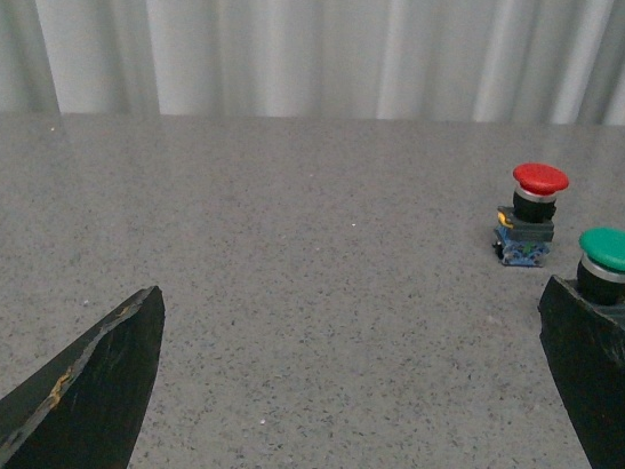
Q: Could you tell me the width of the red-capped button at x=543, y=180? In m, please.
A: 0.036 m.
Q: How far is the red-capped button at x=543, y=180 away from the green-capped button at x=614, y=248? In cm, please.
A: 8.3 cm.
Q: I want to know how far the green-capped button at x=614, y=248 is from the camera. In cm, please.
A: 25.1 cm.
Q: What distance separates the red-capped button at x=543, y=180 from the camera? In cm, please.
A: 32.3 cm.
